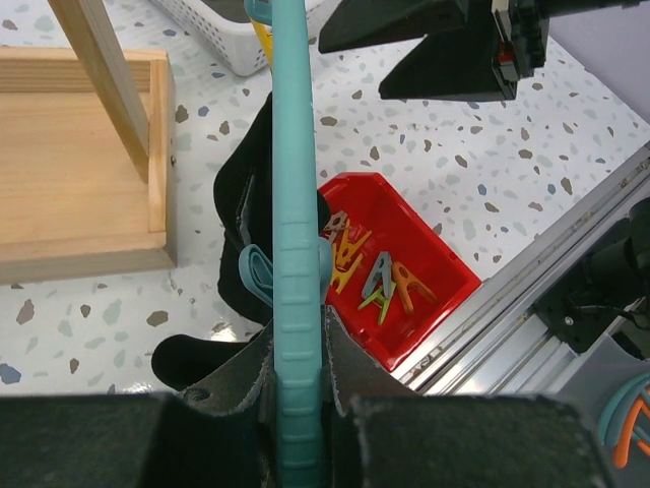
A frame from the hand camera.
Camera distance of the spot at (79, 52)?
25.5 centimeters
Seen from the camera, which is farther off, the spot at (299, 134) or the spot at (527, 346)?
The spot at (527, 346)
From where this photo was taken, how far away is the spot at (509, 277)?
45.0 centimeters
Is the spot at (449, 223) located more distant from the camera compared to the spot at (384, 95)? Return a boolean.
True
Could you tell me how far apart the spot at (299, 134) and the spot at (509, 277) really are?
41.7 centimeters
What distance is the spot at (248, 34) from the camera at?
39.1 centimeters
